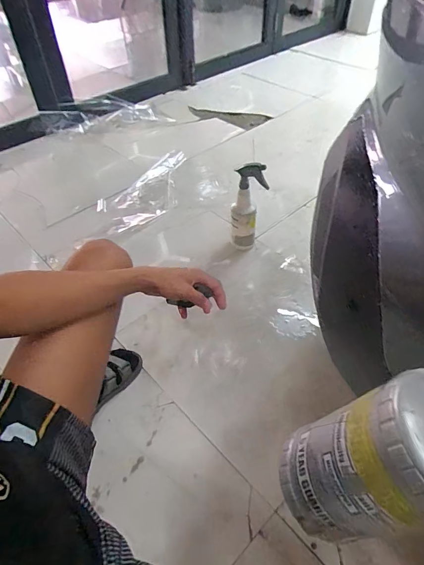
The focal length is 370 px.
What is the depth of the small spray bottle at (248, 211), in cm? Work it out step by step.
Edge pixels: (254, 162), (244, 249)
Actual size ≈ 29.3 cm
Size in pixels = sqrt((254 - 244)^2 + (249 - 162)^2) = 88 px
Depth = focal length * actual size / size in pixels = 370 * 29.3 / 88 = 123.2 cm
